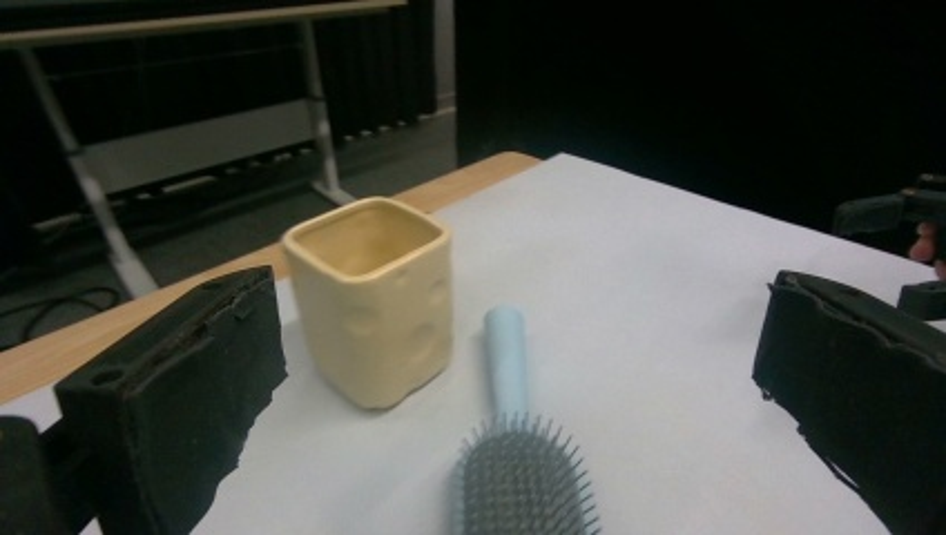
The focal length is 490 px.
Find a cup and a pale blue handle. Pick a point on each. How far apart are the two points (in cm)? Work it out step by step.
Cup: pixel (371, 299), depth ≈ 26.6 cm
Pale blue handle: pixel (507, 353), depth ≈ 33.7 cm
Offset across the image ≈ 9.0 cm
Depth offset = 33.7 - 26.6 = 7.1 cm
Total distance = √(offset across the image² + depth offset²) = √(9.0² + 7.1²) = 11.5 cm
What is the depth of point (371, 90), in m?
2.44
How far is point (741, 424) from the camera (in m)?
0.32
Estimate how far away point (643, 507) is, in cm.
27.1
